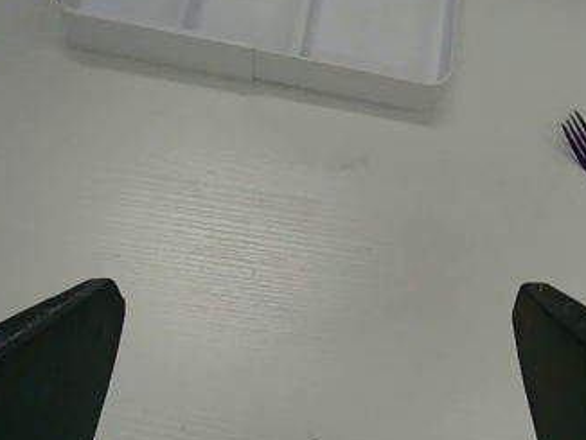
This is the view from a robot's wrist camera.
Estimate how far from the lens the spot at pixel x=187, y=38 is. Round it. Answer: 46 centimeters
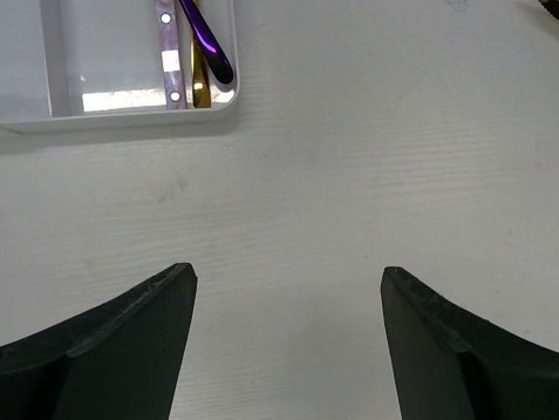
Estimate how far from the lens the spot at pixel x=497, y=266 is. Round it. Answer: 32 centimeters
